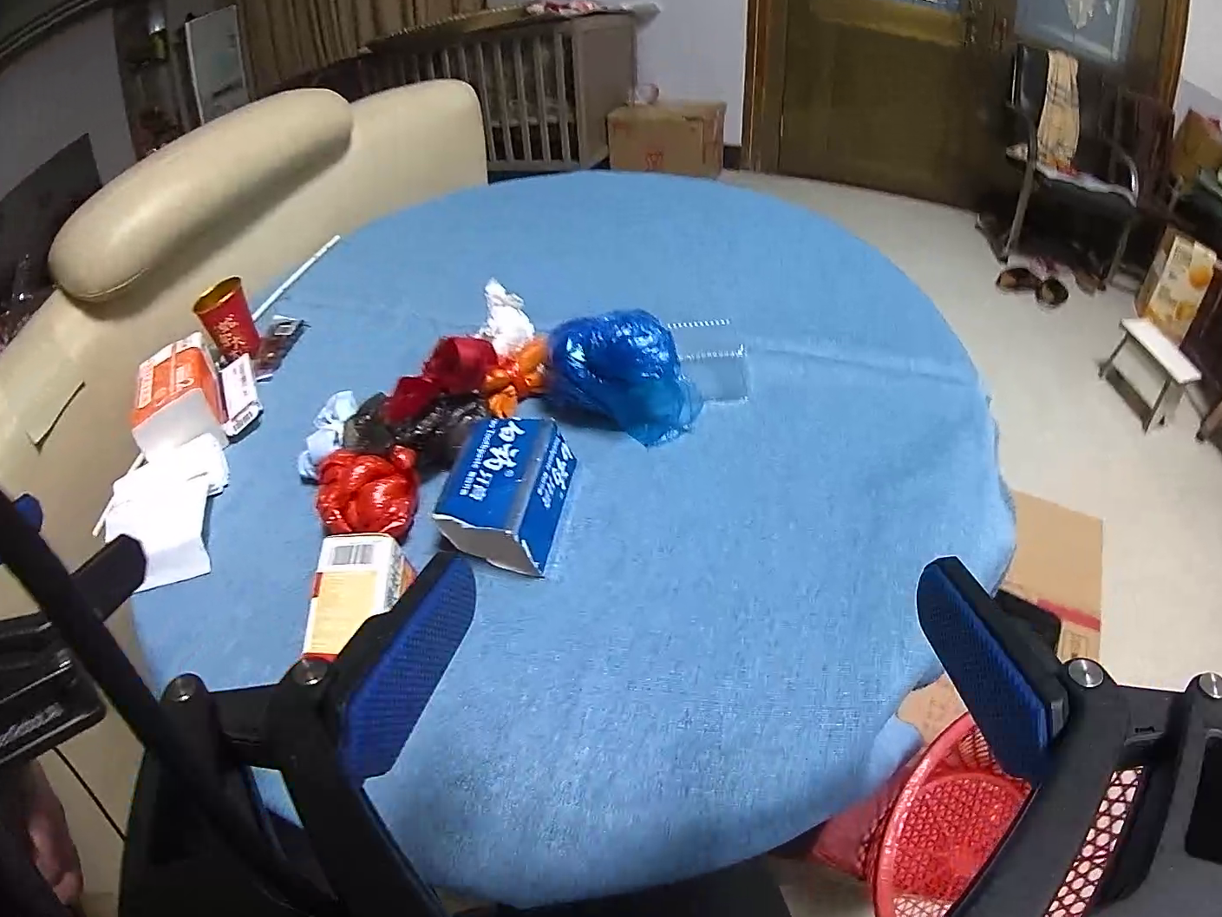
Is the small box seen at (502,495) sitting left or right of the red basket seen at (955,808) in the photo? left
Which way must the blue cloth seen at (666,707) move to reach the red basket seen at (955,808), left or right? right
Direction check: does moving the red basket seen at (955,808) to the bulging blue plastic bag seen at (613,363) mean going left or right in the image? left
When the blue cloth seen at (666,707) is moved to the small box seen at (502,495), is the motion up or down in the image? up
